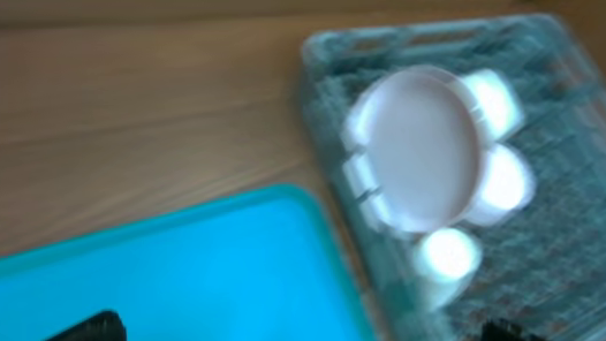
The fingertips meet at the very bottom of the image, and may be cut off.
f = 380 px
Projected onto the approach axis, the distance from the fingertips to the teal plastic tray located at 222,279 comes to 0.27 m.
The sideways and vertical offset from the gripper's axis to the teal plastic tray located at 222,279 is 0.09 m to the left and 0.20 m down.
